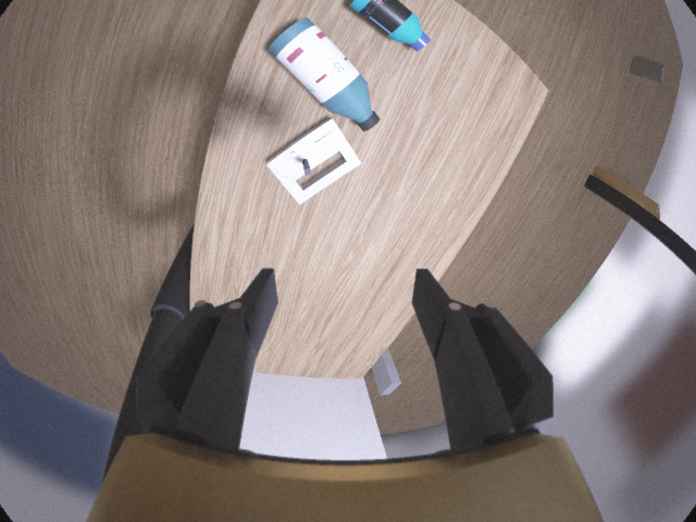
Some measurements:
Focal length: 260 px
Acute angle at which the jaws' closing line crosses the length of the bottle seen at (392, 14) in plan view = 37°
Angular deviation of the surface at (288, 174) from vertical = 90°
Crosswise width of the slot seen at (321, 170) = 0.02 m
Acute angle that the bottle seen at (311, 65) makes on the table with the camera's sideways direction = 50°
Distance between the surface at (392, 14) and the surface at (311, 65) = 0.13 m
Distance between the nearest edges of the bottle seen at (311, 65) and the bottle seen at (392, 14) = 0.06 m
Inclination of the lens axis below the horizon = 51°
